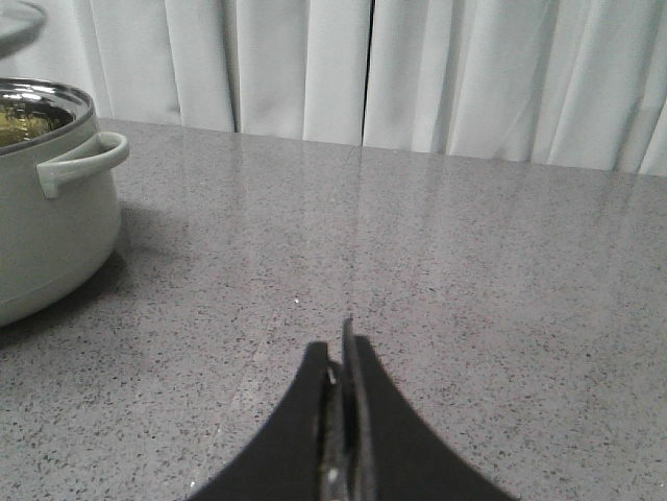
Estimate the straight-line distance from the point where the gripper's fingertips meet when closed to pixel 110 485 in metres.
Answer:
0.22

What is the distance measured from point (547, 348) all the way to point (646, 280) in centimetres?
16.3

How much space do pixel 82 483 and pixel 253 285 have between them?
0.657ft

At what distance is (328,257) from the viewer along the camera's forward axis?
0.49 m

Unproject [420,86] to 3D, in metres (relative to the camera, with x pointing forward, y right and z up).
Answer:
(0.725, 0.127, 0.214)

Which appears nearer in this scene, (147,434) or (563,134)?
(147,434)

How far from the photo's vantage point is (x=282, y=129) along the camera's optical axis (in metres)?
0.80

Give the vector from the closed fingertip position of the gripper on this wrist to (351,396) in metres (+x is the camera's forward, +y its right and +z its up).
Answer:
(-0.026, 0.001, 0.004)

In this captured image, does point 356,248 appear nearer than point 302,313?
No

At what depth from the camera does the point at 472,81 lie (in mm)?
702

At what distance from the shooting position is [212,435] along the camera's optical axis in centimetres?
30.5

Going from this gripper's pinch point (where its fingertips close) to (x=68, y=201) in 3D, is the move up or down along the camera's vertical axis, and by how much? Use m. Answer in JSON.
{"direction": "up", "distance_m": 0.058}

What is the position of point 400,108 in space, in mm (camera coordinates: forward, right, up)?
(745, 102, 189)

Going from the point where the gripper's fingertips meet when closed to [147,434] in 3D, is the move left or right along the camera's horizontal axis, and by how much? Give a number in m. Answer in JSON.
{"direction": "left", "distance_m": 0.110}

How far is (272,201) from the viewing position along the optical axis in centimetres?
59.1

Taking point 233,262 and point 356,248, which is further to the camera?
point 356,248

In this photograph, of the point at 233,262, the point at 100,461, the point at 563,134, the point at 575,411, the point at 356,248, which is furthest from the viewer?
the point at 563,134

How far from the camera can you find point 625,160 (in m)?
0.72

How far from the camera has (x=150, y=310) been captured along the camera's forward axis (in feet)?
1.33

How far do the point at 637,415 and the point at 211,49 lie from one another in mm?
678

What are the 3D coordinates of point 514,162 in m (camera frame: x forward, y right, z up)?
(0.742, 0.265, 0.109)

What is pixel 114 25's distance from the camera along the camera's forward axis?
0.76m

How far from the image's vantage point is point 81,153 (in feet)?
1.22

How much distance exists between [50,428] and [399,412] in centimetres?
29.6

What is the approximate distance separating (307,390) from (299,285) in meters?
0.36

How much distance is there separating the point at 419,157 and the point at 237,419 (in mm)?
522

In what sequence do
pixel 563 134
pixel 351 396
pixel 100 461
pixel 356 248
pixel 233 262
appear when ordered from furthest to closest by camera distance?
1. pixel 563 134
2. pixel 356 248
3. pixel 233 262
4. pixel 100 461
5. pixel 351 396
